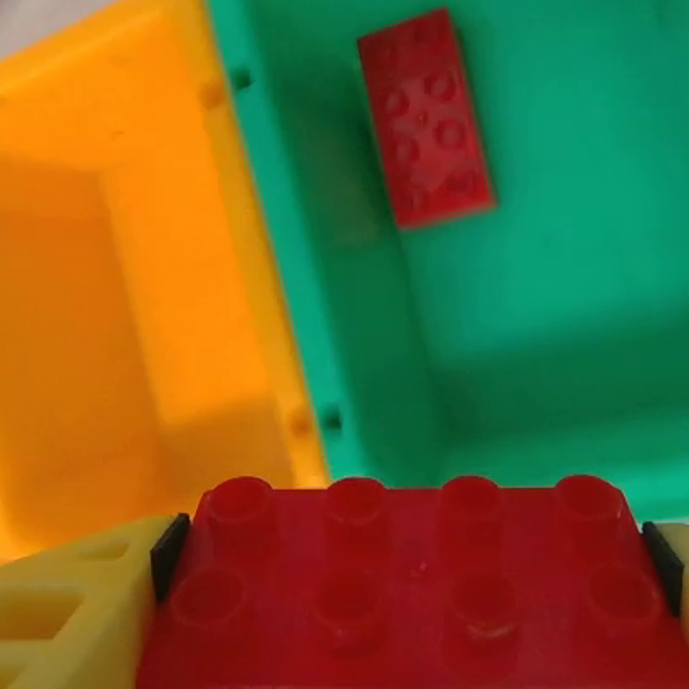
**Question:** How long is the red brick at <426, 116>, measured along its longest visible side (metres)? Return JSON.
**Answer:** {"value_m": 0.064}

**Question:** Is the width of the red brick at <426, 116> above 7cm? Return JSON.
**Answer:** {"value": false}

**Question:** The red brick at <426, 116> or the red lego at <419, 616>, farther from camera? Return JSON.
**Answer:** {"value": "red brick"}

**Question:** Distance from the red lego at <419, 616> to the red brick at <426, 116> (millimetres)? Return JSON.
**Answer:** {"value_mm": 172}

